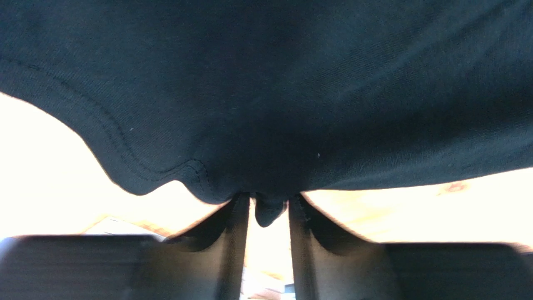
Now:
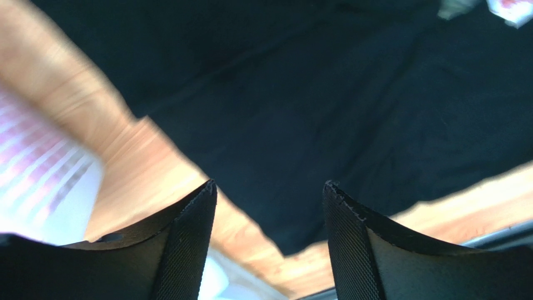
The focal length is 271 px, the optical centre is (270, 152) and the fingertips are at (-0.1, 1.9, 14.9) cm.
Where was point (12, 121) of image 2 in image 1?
out of view
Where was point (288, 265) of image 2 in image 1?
[277, 257]
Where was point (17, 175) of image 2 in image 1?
out of view
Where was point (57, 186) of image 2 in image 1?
out of view
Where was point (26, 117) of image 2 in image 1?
out of view
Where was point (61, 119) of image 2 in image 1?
out of view
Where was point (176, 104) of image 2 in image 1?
out of view
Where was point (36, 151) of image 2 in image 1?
out of view
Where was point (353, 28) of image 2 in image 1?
out of view
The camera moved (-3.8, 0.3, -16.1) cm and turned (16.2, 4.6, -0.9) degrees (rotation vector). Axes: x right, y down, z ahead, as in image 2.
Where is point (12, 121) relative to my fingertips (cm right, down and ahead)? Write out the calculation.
In image 1: out of view, so can't triangulate
Depth ~ 20.6 cm
Right of the camera ~ -19.9 cm
Down from the camera ~ -2.4 cm
Offset = (right, down, depth) - fingertips = (-19.9, -2.4, 20.6) - (-0.1, 1.9, 14.9) = (-19.8, -4.3, 5.7) cm
Between the fingers? no
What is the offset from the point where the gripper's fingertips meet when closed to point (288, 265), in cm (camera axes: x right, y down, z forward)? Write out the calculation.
In image 1: (277, 257)
Lens distortion: small
Corrected for the turn = (277, 257) rotated by (-16.2, -4.6, 0.9) degrees = (252, 359)
Parallax in y = 359 - 265 = 94 px
Pixels from centre = 359 - 152 = 207 px
Depth = (focal length * move down - pixels from centre * move ahead) / parallax = (271 * 0.3 - 207 * (-16.1)) / 94 = (81.3 - (-3332.7)) / 94 = 3414 / 94 = 36.3 cm
Right of the camera = (x - centre x) * depth / focal length = (288 - 270) * 36.3 / 271 = 2.4 cm
Down from the camera = (y - centre y) * depth / focal length = (265 - 152) * 36.3 / 271 = 15.1 cm
Offset = (right, down, depth) - fingertips = (2.4, 15.1, 36.3) - (-0.1, 1.9, 14.9) = (2.5, 13.2, 21.4) cm
Between the fingers? no
